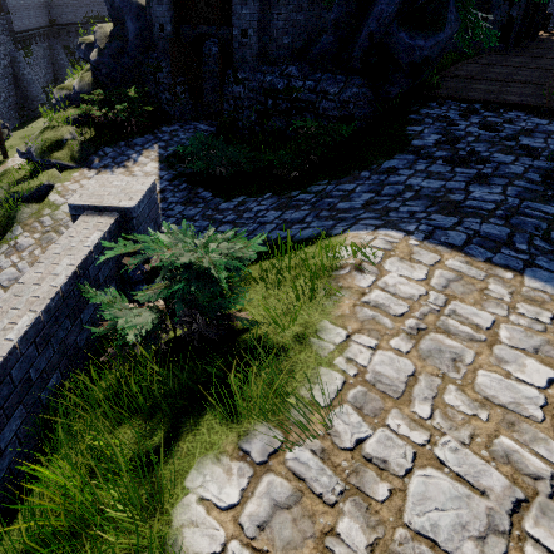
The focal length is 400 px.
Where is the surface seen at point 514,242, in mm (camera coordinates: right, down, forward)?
(2657, -427, 4880)

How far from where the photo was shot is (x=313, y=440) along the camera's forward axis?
110 inches

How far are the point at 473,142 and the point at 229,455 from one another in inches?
297

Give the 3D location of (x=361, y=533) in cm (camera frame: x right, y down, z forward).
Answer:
(43, 137, 240)

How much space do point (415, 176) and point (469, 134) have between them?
226cm

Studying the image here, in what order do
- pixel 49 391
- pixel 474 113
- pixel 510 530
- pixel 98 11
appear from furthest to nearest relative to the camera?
pixel 98 11 > pixel 474 113 > pixel 49 391 > pixel 510 530

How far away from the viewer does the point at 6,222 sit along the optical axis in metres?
9.23

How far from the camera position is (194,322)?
13.2ft

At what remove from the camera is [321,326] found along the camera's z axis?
3.70 metres

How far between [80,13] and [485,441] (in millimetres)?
47823

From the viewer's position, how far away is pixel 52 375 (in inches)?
156

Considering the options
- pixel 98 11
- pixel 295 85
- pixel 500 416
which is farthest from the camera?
pixel 98 11

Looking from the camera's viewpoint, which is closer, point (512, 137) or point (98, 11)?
point (512, 137)

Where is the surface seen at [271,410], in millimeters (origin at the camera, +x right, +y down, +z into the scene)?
(-60, 912, 2925)

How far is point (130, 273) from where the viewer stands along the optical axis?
5490mm

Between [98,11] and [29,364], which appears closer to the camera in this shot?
[29,364]

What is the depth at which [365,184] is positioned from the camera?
23.3 feet

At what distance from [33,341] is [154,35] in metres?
13.2

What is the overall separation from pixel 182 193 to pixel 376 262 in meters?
6.50

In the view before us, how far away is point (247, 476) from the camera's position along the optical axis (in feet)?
8.58

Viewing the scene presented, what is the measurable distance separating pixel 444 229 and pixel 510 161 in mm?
2983

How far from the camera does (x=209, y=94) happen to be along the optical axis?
1426cm

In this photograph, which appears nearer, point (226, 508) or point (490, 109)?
point (226, 508)
